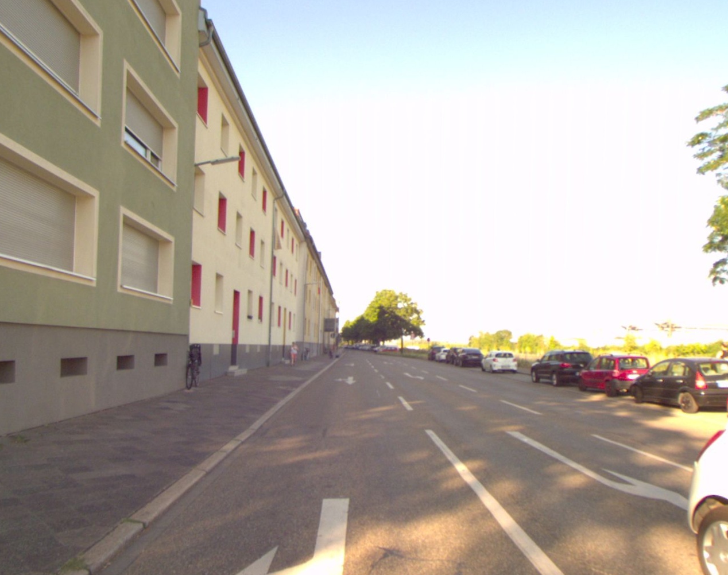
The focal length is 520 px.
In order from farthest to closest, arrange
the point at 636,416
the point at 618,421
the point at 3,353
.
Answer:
1. the point at 636,416
2. the point at 618,421
3. the point at 3,353

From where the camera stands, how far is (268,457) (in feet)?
24.4

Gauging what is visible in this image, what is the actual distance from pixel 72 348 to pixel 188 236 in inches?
256

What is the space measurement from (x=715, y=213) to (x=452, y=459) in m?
13.6

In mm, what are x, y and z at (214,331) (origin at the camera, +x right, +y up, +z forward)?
(-5404, -1632, 18427)

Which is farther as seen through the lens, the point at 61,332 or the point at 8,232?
the point at 61,332

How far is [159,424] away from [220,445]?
2173 mm

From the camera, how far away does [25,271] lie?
26.0 ft

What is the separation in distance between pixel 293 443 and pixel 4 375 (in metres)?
4.33

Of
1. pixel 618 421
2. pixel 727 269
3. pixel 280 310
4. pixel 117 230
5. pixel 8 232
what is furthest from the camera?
pixel 280 310

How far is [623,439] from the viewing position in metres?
9.76

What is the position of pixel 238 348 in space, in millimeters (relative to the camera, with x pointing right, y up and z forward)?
(-5522, -2693, 22369)

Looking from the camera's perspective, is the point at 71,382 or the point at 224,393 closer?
the point at 71,382

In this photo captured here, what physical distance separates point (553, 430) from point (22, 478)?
8.98 m

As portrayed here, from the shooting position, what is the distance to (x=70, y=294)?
8.57m

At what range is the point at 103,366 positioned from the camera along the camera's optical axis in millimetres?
9719

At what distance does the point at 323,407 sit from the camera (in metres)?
13.1

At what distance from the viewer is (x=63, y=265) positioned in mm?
9001

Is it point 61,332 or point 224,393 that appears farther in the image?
point 224,393

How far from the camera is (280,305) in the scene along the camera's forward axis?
34132 millimetres

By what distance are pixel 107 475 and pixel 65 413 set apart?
3037mm

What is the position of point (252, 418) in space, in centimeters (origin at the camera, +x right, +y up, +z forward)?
(-244, -286, 1095)

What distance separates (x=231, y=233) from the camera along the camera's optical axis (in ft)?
68.0
